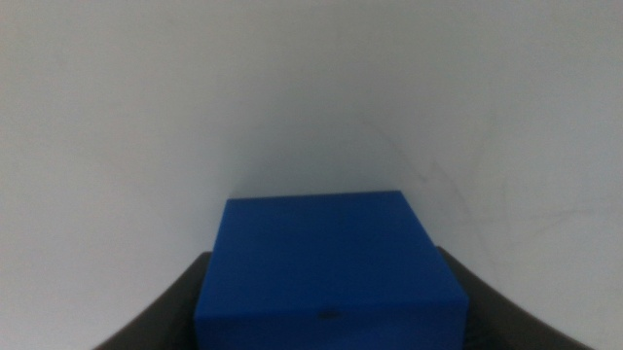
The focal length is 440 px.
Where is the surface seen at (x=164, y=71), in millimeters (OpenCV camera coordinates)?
(-37, -26, 112)

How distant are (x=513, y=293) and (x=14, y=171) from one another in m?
0.154

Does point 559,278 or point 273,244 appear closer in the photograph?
point 273,244

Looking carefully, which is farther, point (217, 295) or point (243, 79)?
point (243, 79)

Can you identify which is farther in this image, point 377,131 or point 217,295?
point 377,131

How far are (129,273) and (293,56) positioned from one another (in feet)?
0.259

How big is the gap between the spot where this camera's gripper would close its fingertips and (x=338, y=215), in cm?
2.0

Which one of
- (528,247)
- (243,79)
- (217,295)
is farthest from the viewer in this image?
(528,247)

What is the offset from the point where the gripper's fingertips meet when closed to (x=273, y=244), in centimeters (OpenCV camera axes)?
(-1.3, -1.4, -1.1)

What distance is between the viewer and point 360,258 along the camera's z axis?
10.4 cm

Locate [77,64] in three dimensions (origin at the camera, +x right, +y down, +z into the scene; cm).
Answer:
(-5.8, -2.7, 10.9)

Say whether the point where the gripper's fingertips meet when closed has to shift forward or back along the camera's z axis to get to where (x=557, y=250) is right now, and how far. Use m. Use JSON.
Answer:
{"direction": "forward", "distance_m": 0.023}

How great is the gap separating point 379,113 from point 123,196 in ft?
0.244

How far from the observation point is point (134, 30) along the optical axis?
0.108 metres

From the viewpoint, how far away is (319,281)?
97mm

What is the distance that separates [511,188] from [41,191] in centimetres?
13.4

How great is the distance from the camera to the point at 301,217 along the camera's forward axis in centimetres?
11.9

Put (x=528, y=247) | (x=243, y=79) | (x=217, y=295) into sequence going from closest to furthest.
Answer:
(x=217, y=295) → (x=243, y=79) → (x=528, y=247)

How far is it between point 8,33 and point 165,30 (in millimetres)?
37

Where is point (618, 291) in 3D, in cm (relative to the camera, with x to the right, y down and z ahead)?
(10.5, 4.0, 15.0)

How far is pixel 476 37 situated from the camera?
118 mm

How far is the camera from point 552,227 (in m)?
0.140

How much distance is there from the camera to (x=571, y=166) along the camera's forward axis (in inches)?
5.23

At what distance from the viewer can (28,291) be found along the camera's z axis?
0.129 meters

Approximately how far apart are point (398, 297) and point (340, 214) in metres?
0.034

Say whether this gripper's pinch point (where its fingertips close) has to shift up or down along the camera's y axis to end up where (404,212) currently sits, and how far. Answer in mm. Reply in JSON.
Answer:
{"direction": "up", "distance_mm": 21}

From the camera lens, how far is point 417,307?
0.298ft
